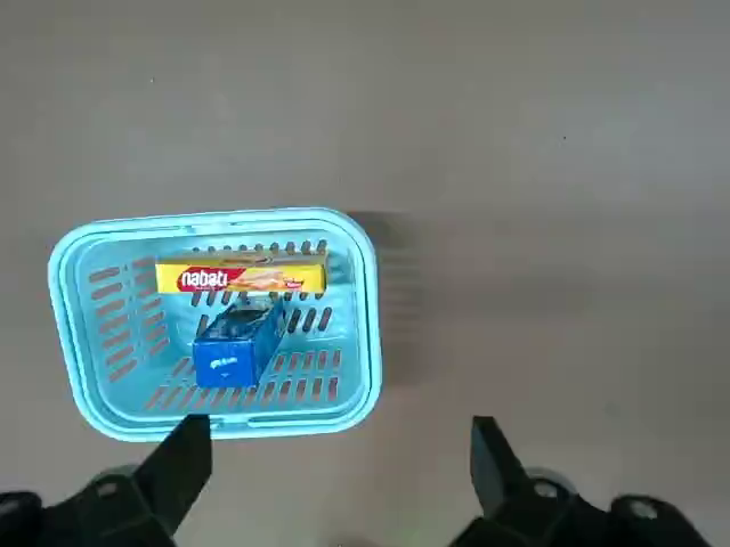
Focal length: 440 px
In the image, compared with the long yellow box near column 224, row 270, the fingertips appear lower.
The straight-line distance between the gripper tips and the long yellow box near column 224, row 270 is 39.7 centimetres.
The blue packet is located 32.1 centimetres from the end effector's fingertips.
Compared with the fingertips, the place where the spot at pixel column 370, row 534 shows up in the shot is lower.
